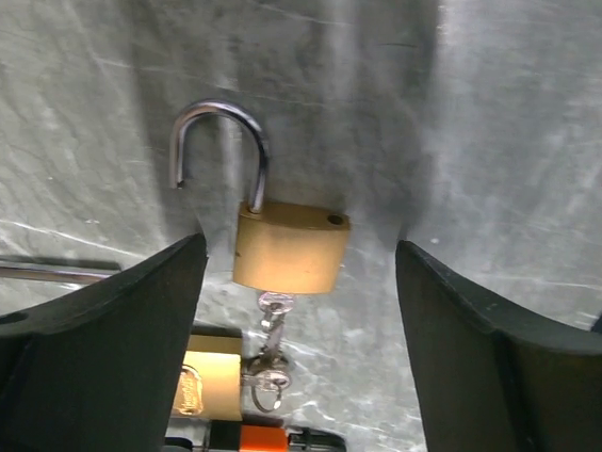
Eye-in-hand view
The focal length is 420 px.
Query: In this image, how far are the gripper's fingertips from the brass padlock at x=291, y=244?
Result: 0.6 inches
